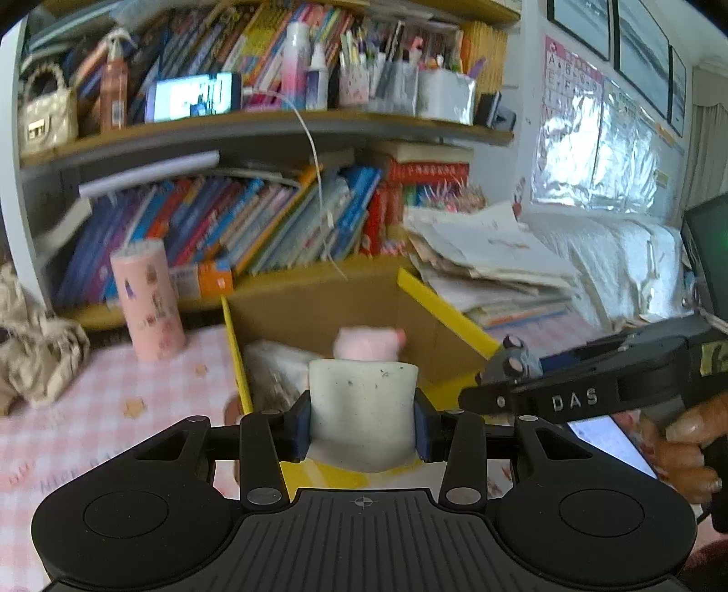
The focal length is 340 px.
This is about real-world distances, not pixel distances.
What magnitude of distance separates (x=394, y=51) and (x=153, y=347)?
0.583 meters

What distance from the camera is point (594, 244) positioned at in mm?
1083

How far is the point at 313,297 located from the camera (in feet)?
1.376

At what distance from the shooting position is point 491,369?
0.663 feet

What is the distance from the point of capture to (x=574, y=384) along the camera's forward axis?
0.389ft

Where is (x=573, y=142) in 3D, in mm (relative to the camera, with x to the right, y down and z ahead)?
(875, -724, 1101)

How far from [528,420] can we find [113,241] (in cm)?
62.3

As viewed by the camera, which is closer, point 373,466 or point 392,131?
point 373,466

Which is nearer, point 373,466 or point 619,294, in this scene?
point 373,466

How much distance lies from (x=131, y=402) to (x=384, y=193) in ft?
1.887

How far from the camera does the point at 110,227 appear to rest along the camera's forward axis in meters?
0.444

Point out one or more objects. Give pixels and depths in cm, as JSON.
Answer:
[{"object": "pink checked worktop", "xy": [114, 396], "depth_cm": 36.2}, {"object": "pink cylindrical cup", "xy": [148, 303], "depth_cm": 38.9}, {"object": "pale grey-white block", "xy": [363, 405], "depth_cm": 13.0}, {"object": "small blue toy car", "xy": [519, 355], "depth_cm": 20.3}, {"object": "blurred white package", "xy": [278, 360], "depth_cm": 36.7}, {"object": "cardboard box", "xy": [319, 310], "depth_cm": 42.9}]

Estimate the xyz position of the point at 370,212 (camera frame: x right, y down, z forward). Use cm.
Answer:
(0.8, -20.4, 66.1)

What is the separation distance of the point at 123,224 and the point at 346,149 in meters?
0.456

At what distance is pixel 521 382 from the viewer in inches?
6.08

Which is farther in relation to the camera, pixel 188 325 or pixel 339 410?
pixel 188 325

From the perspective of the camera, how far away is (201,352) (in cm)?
46.4

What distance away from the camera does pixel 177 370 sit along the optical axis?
16.73 inches
